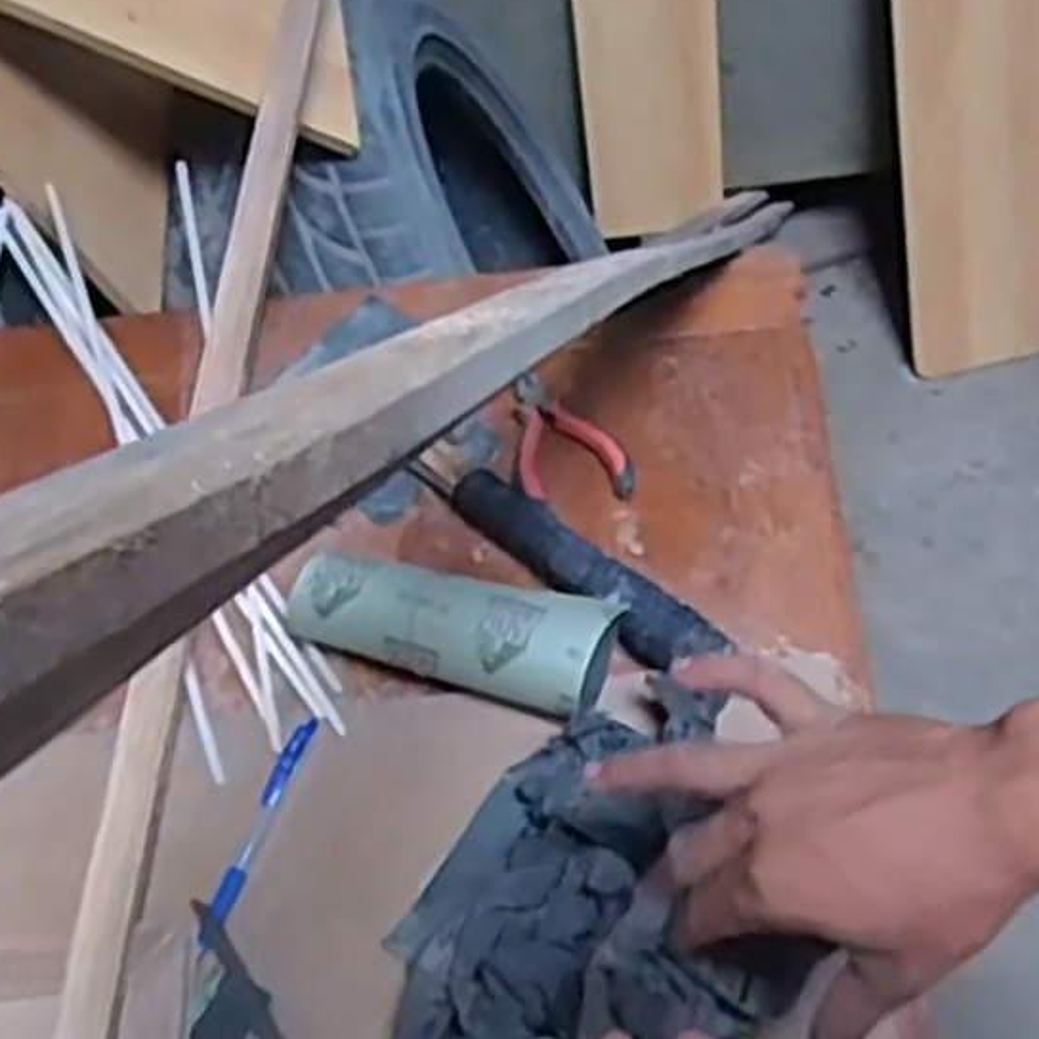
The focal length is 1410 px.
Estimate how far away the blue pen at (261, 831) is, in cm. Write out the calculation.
Edge pixels: (312, 716), (215, 920)
Physical span across the line of sight ~ 11.5 cm
Span in the image = sqrt((312 - 215)**2 + (920 - 716)**2) = 226 px
Distance from the camera = focal length * physical span / span in the image = 1410 * 11.5 / 226 = 71.7 cm
